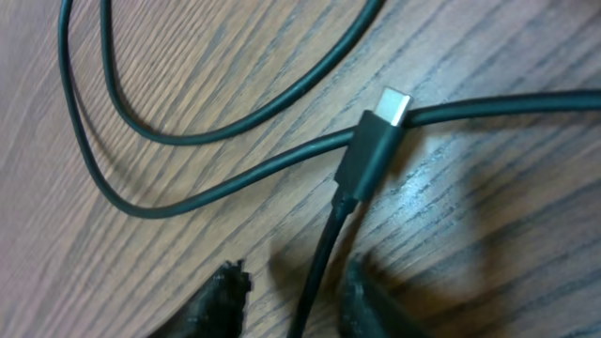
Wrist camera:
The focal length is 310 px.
what's the real distance the spot at pixel (411,267) to the spot at pixel (224,59)
In centimetres, please. Return JSON.
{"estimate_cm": 10.5}
Where along the depth axis is the spot at pixel (224,59), counting from the camera? In centimetres, please. Return JSON.
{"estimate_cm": 12.7}
Tell me how far into the scene the spot at pixel (411,267) sits, measured from the camera. In centimetres, please. Return JSON.
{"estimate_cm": 9.1}
The spot at pixel (252,178) — depth? In centimetres, please. Return JSON.
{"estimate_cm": 9.7}
Depth estimate for the spot at pixel (456,240), please. In centimetres, please. Return JSON.
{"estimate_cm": 8.5}
